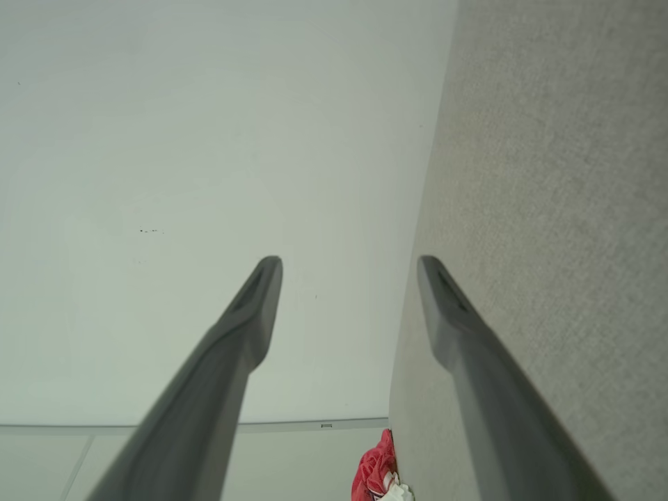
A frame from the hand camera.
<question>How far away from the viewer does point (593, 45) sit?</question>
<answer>14.5 cm</answer>
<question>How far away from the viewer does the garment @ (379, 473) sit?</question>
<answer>59.0 cm</answer>
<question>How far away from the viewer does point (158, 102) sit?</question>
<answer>56.8 cm</answer>
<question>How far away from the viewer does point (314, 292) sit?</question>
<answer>81.8 cm</answer>
